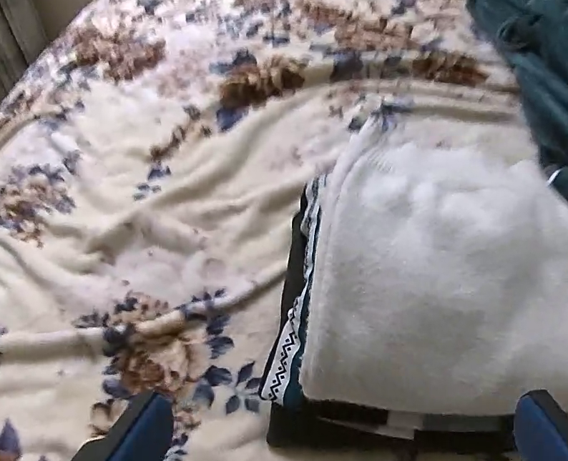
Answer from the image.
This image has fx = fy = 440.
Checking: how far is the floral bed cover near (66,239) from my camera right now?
I'd say 40.3 cm.
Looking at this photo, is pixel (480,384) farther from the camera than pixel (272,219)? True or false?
false
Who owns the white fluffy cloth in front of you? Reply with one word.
Unknown
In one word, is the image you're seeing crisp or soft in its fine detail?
Soft
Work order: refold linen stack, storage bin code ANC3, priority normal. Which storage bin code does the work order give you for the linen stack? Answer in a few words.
Bin code ANC3
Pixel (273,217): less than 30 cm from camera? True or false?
false
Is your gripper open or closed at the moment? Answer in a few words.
It is open
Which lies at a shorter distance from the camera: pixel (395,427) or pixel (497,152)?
pixel (395,427)
